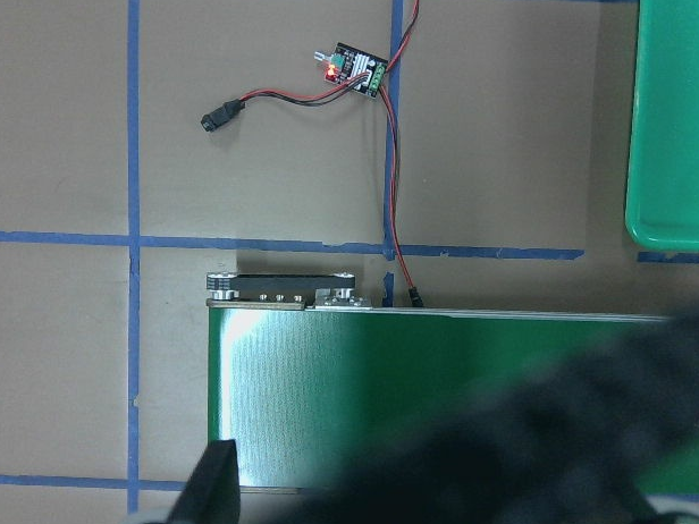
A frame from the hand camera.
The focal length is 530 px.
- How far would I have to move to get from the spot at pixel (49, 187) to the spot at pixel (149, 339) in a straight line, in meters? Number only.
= 0.170
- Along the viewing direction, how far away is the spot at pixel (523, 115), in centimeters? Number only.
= 48.9
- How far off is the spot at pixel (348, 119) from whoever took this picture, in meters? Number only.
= 0.488
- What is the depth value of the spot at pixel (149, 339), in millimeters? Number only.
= 505
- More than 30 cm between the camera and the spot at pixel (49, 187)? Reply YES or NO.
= YES
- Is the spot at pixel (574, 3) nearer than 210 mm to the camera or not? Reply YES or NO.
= NO
